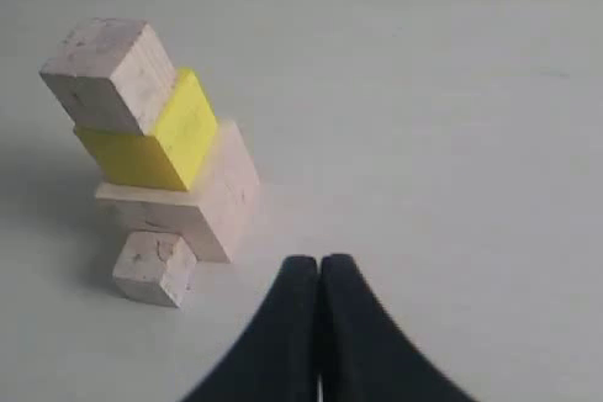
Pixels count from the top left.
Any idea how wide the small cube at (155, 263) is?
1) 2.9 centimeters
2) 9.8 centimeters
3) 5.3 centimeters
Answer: 3
